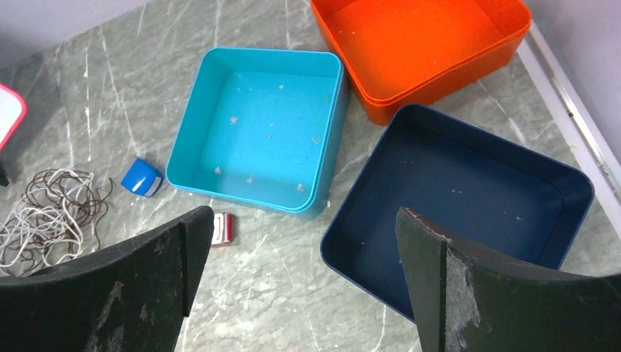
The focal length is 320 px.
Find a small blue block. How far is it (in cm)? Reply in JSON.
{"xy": [143, 177], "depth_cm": 42.2}
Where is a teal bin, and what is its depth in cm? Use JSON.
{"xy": [253, 155], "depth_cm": 41.1}
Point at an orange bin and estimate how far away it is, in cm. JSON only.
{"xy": [417, 47], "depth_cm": 39.4}
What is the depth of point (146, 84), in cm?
49.0
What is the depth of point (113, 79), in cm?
51.0
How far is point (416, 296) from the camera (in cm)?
11.8
